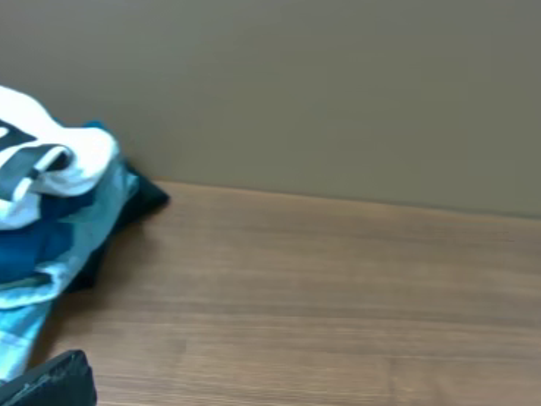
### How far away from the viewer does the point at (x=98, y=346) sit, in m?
0.381

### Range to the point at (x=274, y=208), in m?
0.597

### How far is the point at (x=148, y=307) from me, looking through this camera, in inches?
16.7

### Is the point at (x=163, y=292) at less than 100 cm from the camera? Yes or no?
Yes

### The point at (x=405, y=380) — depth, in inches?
14.3

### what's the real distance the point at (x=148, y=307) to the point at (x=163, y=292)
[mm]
23

